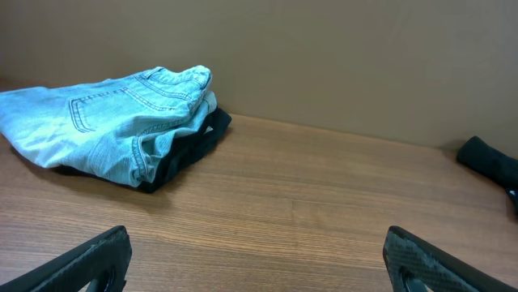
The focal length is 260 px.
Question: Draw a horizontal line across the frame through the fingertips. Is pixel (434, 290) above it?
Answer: No.

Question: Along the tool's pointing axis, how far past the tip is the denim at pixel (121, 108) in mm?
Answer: 345 mm from the fingertips.

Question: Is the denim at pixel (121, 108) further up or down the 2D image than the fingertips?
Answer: The denim at pixel (121, 108) is further up in the 2D image.

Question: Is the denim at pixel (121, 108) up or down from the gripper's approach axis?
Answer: It's down.

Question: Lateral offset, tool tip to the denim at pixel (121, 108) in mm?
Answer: 228 mm left, approximately.

